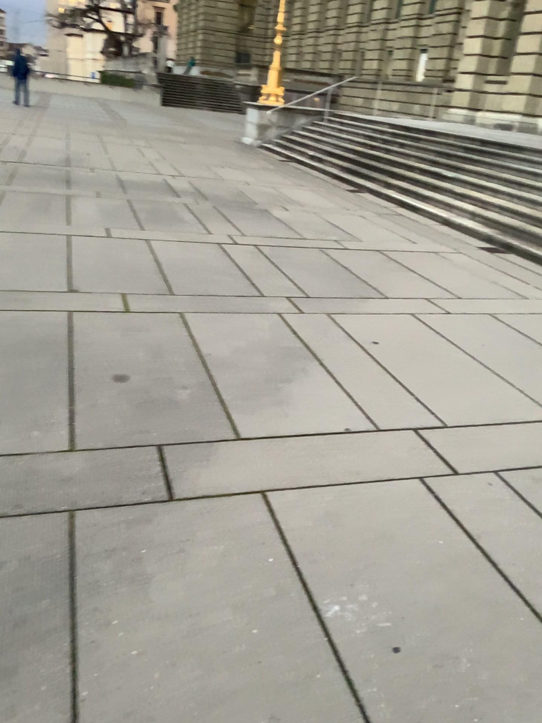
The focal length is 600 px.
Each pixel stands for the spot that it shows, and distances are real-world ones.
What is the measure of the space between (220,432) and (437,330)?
2313mm

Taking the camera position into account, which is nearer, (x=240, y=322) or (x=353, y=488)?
(x=353, y=488)

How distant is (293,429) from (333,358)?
97 cm

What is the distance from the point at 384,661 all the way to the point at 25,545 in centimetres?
121

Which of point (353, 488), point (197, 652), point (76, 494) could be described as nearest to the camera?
point (197, 652)

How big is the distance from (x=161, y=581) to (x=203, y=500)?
1.51 feet

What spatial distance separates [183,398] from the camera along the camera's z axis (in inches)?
122

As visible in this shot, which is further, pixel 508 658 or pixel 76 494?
pixel 76 494

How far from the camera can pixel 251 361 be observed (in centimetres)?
361

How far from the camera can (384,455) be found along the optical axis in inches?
111

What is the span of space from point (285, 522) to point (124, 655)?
0.80m

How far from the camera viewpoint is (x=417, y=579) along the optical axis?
2.09m

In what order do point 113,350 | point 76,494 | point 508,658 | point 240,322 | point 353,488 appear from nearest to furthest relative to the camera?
1. point 508,658
2. point 76,494
3. point 353,488
4. point 113,350
5. point 240,322

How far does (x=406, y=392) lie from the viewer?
3484 millimetres

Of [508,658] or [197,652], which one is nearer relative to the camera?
[197,652]

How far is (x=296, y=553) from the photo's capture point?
2.13 m

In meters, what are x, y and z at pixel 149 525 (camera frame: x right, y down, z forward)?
(-0.44, 0.62, 2.18)

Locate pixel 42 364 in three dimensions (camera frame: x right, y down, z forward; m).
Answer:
(-1.24, 0.06, 3.25)

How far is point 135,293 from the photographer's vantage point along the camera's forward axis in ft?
14.6

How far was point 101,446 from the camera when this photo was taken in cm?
260

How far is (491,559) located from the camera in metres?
2.22

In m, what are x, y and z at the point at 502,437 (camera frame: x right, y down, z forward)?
(1.21, 0.44, 3.11)

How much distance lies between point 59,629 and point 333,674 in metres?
0.80
